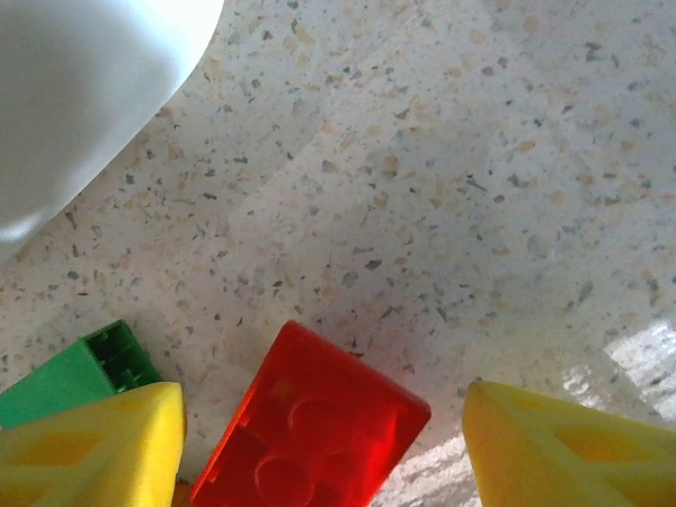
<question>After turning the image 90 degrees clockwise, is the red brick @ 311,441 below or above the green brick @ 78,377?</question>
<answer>below</answer>
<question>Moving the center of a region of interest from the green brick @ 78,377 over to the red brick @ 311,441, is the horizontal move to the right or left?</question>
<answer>right</answer>
